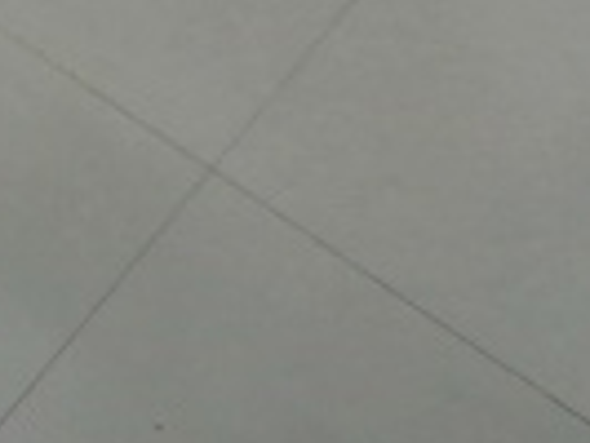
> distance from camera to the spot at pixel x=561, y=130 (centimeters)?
Roughly 19.6cm from the viewpoint.
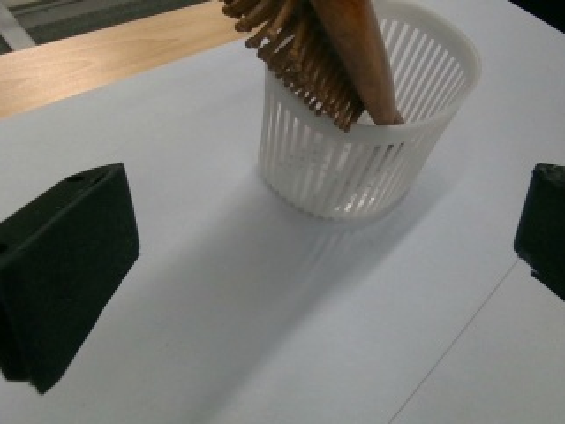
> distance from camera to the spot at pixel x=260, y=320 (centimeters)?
Roughly 21.2cm from the viewpoint.
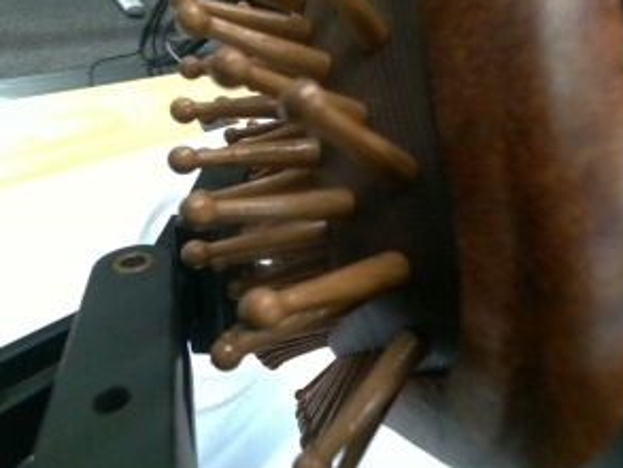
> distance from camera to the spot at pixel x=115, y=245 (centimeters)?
Roughly 33.9cm from the viewpoint.
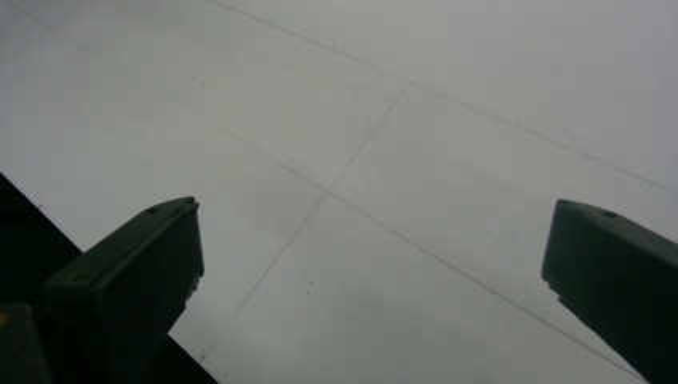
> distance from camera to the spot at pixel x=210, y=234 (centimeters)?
Roughly 20.0cm from the viewpoint.
